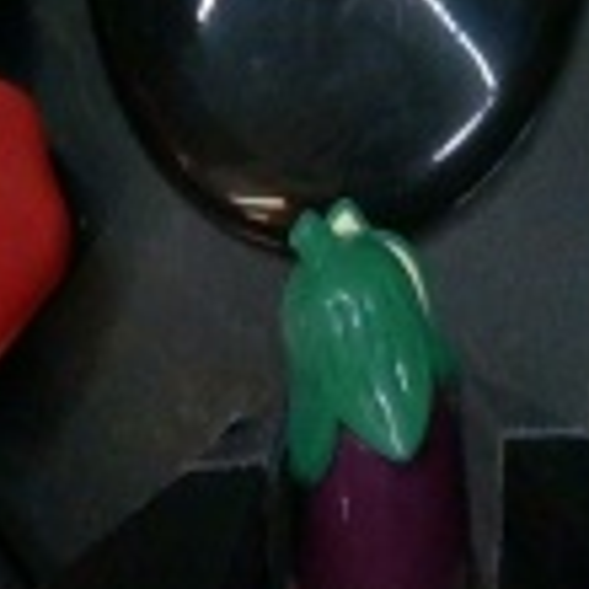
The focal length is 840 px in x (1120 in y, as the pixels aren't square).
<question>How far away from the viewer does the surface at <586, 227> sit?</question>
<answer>around 179 mm</answer>
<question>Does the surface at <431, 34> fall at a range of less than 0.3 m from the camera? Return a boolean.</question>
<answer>true</answer>
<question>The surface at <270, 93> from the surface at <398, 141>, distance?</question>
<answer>around 28 mm</answer>
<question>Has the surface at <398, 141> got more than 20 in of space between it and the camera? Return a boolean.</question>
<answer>false</answer>
